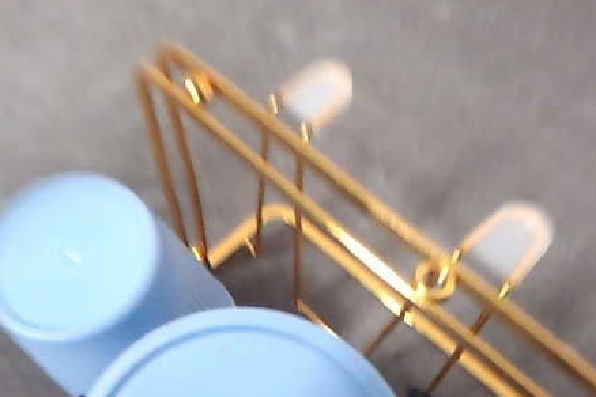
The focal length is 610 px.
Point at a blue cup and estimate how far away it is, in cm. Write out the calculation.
Location: (82, 272)
Endpoints: (20, 345), (157, 219)
Span in the image = √((157 - 20)² + (345 - 219)²) = 186 px
True span ≈ 5.5 cm
Distance from the camera = focal length × true span / span in the image = 610 × 5.5 / 186 = 18.0 cm
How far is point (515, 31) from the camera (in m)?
0.399
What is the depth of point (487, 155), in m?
0.363
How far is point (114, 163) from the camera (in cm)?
37.6
